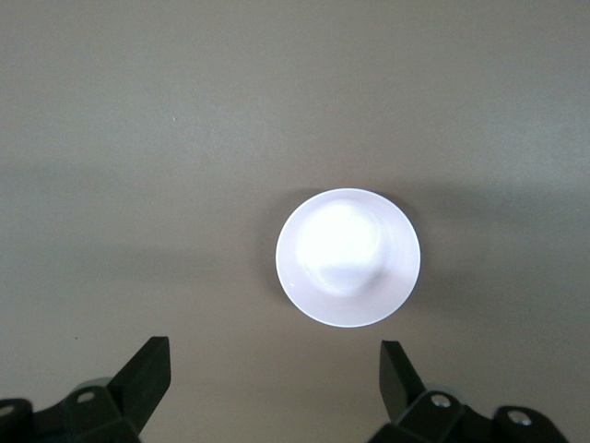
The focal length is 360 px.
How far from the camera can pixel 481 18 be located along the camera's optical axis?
0.982 ft

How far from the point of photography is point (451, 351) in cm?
35.0

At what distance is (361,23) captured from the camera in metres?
0.308

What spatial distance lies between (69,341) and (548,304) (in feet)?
1.611

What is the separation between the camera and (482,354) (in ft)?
1.142

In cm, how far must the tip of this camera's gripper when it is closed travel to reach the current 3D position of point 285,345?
21.0

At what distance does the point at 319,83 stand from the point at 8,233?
1.156ft

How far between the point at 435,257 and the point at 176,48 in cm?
30.9

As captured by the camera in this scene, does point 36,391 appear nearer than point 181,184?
No

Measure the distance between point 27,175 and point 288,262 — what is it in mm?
280

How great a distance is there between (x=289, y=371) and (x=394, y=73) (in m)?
0.305

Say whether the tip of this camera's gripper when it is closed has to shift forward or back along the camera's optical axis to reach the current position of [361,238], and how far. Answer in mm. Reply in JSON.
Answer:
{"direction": "forward", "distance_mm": 171}

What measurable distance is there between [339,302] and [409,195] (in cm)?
11.9

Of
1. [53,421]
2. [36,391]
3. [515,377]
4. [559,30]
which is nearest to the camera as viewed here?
[53,421]

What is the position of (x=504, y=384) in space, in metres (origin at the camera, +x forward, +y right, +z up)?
(0.351, 0.205, -0.157)

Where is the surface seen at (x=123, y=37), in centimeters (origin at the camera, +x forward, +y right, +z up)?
(32.7, -16.0, 17.3)

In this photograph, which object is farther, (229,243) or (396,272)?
(229,243)

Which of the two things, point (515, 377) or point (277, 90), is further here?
point (515, 377)

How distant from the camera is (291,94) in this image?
0.323 m

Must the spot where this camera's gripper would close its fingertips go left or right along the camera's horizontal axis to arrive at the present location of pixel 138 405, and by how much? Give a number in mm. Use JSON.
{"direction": "left", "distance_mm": 45}

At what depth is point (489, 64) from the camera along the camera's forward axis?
0.305 m

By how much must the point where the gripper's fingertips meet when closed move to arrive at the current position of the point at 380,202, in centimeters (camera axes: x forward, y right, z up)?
(13.5, 7.9, 8.1)

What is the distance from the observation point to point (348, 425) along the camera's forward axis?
1.225ft

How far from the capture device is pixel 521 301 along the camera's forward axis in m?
0.336

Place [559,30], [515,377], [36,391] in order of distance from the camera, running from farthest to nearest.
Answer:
[36,391]
[515,377]
[559,30]

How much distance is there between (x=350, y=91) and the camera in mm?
318

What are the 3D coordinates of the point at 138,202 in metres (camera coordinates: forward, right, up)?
(0.352, -0.157, 0.023)
